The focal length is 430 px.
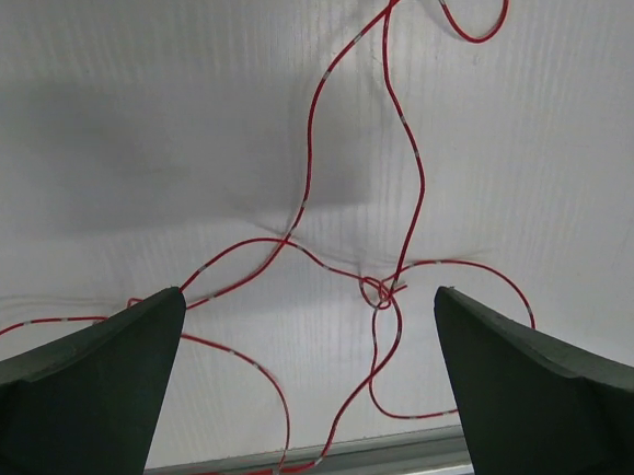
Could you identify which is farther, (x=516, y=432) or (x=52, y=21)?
(x=52, y=21)

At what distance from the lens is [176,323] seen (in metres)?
0.142

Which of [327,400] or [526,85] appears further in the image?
[327,400]

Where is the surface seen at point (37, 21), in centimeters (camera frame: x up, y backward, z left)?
(7.0, -13.8, 9.0)

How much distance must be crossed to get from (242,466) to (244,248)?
14.8 centimetres

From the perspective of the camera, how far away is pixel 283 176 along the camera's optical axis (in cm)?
17.3

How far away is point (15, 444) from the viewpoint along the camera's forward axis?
6.5cm

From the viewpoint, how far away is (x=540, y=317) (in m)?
0.230

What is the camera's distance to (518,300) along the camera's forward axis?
222 millimetres

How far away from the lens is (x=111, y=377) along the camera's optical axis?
0.314 feet

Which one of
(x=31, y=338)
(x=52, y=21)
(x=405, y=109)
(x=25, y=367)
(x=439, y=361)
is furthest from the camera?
(x=439, y=361)

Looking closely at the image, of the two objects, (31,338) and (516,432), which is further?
(31,338)

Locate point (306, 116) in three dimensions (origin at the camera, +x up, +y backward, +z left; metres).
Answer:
(0.046, -0.164, 0.004)

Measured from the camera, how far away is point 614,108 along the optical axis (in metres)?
0.181

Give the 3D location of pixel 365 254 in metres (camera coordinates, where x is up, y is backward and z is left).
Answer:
(-0.008, -0.196, -0.022)

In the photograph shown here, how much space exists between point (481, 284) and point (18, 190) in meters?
0.206

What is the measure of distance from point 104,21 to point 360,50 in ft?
0.286

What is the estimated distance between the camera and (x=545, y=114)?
0.583 feet

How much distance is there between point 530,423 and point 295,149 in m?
0.122

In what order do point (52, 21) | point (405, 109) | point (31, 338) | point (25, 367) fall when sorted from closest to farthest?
point (25, 367), point (52, 21), point (405, 109), point (31, 338)

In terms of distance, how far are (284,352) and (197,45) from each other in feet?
0.470

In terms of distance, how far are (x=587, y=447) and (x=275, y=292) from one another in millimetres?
145

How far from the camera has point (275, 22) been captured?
0.148 metres
